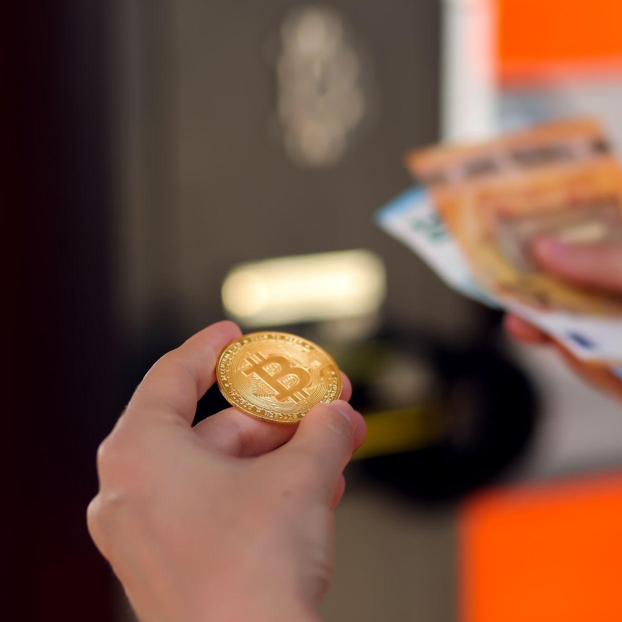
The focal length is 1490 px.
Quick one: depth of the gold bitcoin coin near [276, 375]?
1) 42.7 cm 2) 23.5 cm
1

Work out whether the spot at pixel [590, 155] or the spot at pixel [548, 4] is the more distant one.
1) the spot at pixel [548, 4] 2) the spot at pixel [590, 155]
1

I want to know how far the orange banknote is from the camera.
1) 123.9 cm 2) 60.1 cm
2

